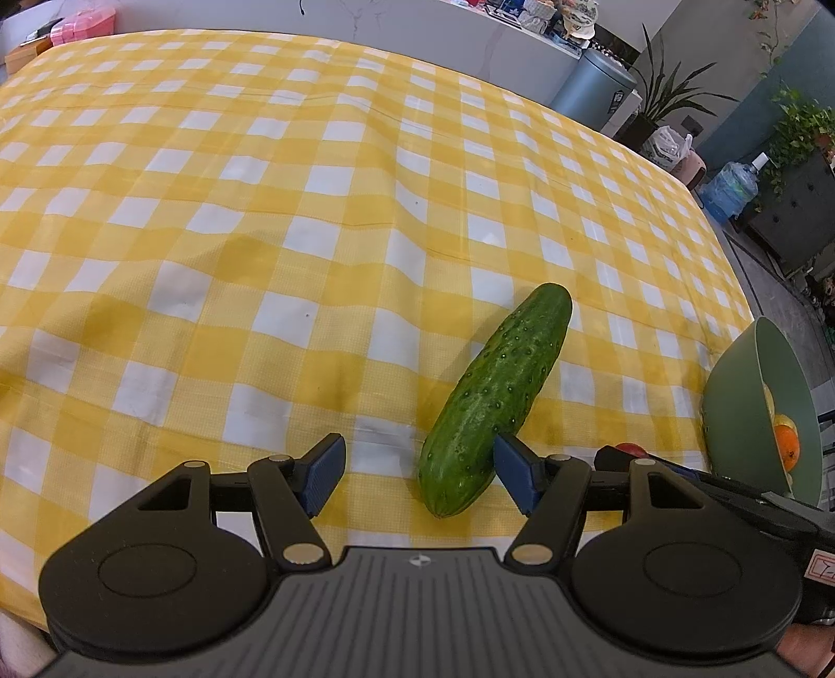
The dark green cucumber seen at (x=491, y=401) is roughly four centimetres across.
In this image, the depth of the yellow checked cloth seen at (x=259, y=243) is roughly twenty-one centimetres.
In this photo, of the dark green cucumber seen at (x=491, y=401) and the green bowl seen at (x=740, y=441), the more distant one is the green bowl.
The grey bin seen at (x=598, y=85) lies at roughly one hundred fifteen centimetres from the camera.
